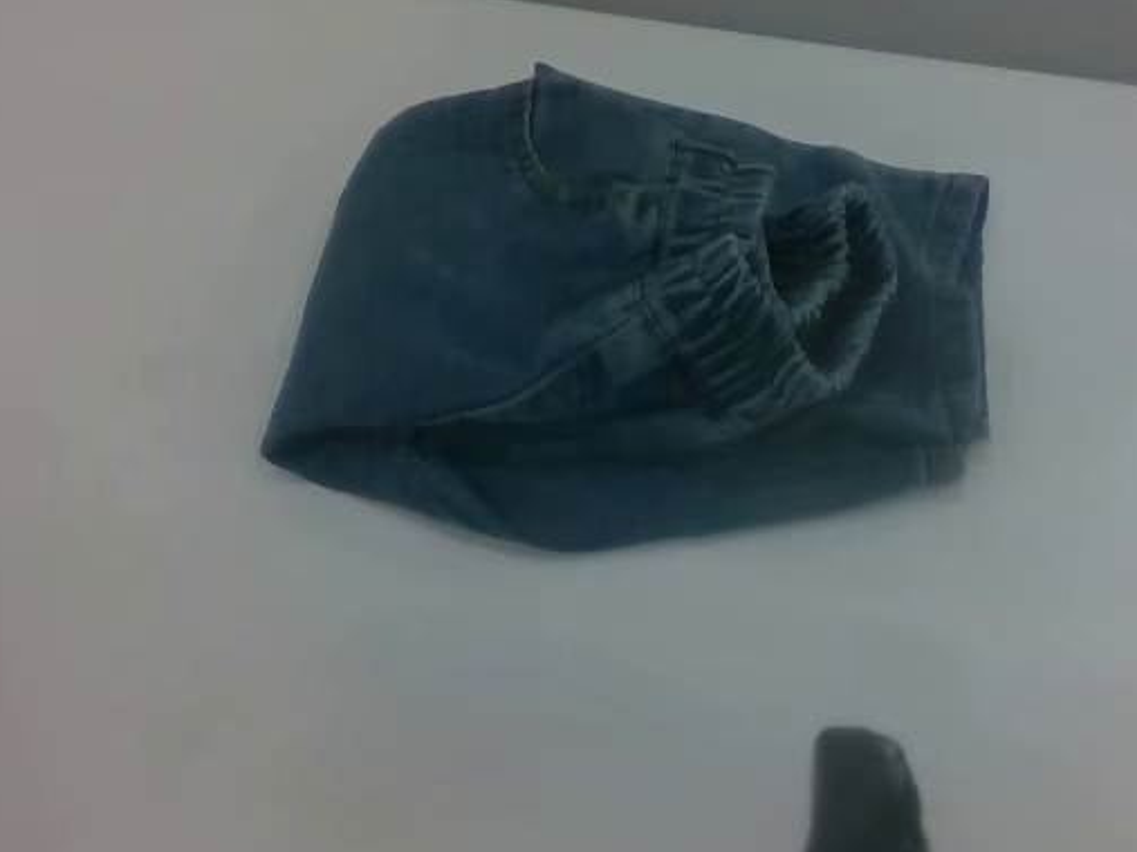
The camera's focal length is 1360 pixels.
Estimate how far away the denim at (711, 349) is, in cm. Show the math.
True span ≈ 30.4 cm
Endpoints: (324, 251), (984, 419)
Apparent span = √((984 − 324)² + (419 − 251)²) = 681 px
Distance = focal length × true span ÷ apparent span = 1360 × 30.4 ÷ 681 = 60.7 cm
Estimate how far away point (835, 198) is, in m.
0.593
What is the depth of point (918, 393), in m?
0.587
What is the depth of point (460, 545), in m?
0.555
